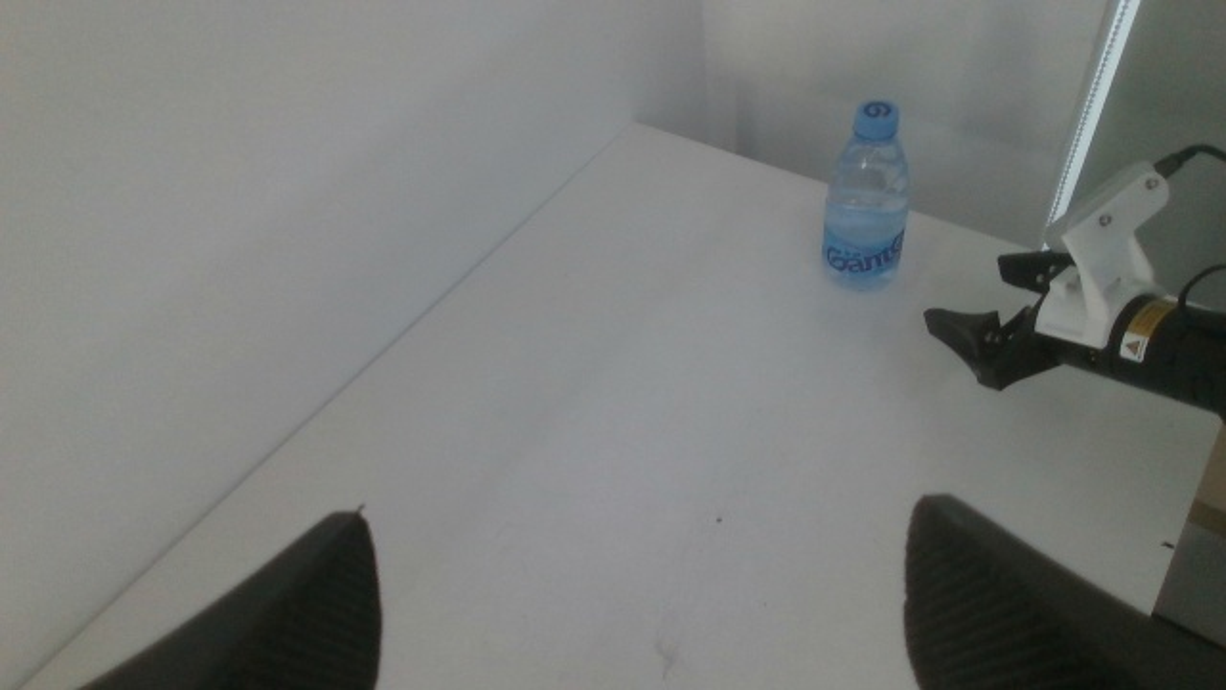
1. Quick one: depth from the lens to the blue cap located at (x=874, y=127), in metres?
Approximately 0.617 m.
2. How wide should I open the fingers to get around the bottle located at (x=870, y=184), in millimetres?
About 63 mm, judging by the image.
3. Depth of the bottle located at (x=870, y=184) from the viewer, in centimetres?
64.4 cm or so.
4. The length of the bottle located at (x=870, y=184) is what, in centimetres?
Looks like 15.5 cm.
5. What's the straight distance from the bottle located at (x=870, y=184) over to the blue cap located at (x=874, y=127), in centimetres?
It comes to 4.5 cm.
